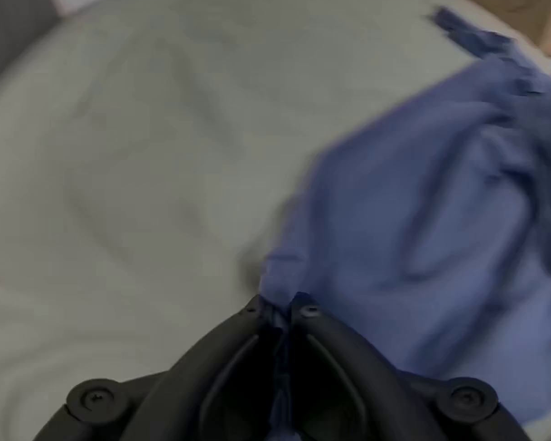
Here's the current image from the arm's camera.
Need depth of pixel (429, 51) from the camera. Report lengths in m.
Approx. 0.230 metres.
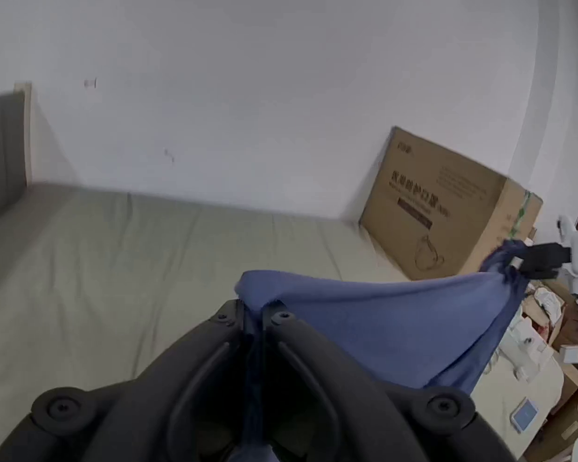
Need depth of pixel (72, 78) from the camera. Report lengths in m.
Approx. 0.585 metres.
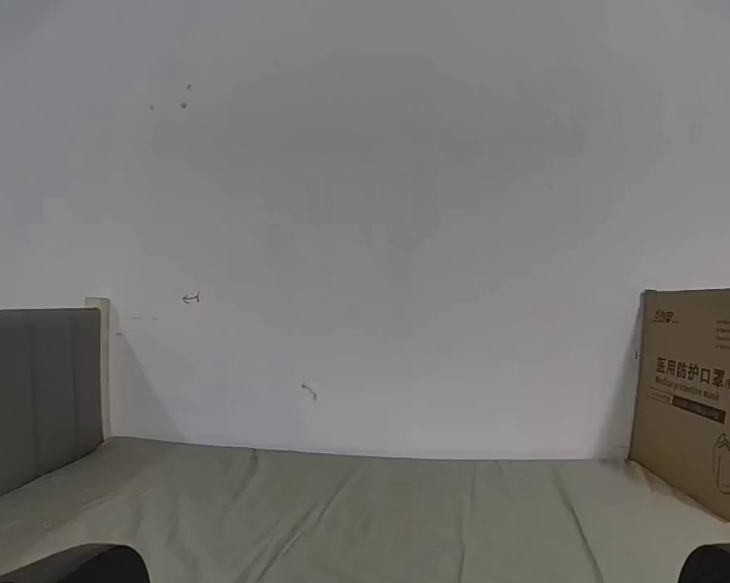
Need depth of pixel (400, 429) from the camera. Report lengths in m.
Approx. 1.187 metres.
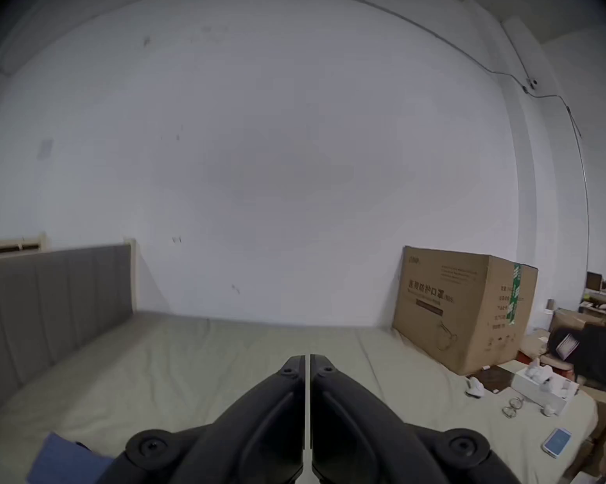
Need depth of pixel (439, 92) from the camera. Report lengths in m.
Approx. 1.270 metres.
